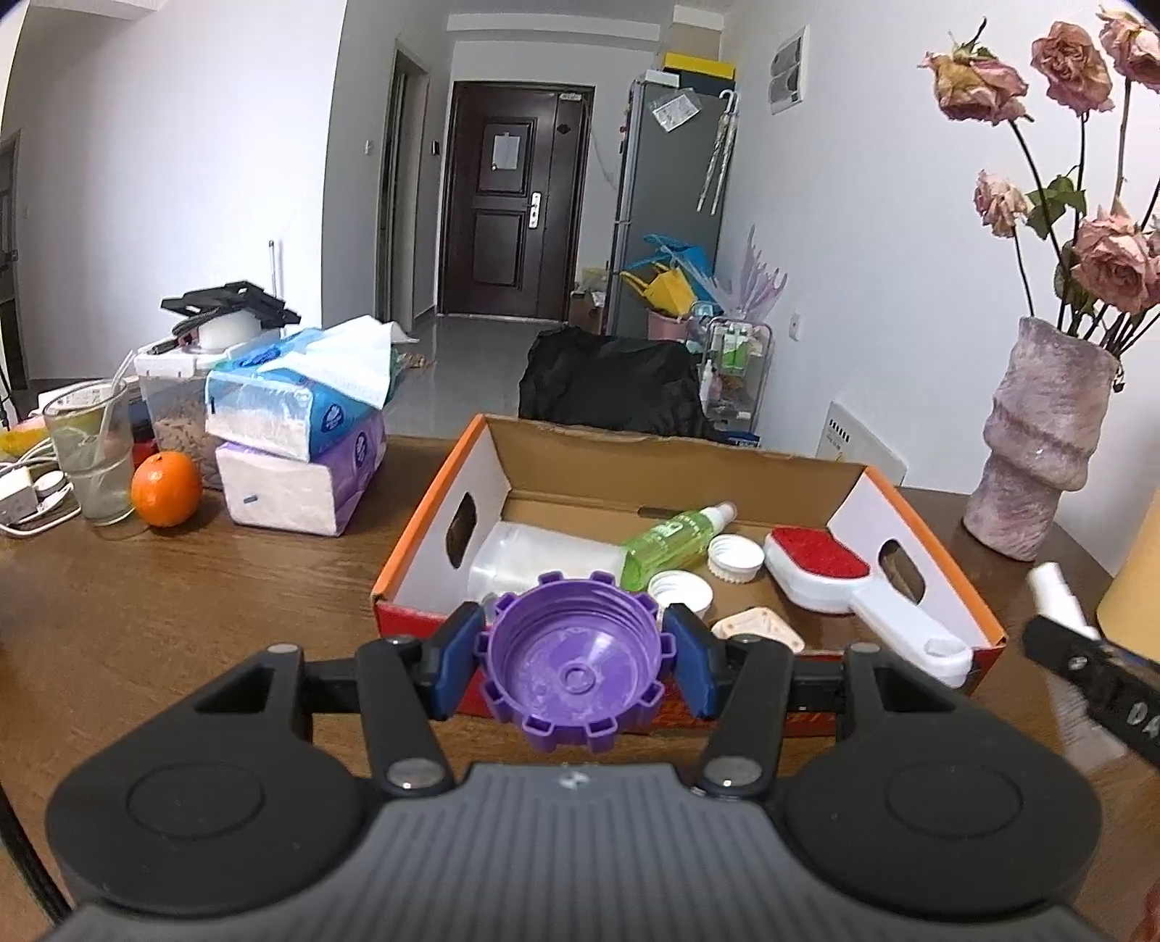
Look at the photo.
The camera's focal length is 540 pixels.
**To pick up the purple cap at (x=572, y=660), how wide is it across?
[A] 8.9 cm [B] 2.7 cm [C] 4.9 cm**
C

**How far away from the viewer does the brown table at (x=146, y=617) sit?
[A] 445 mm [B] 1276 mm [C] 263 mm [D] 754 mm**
C

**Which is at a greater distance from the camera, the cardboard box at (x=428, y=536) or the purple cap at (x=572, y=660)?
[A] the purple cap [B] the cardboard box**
B

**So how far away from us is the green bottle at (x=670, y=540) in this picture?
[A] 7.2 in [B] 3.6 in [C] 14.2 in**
C

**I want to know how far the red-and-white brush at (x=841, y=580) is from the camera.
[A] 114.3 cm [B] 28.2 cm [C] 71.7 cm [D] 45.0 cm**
B

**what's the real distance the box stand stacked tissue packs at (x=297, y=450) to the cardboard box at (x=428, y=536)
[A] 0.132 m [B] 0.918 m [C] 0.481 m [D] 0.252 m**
A

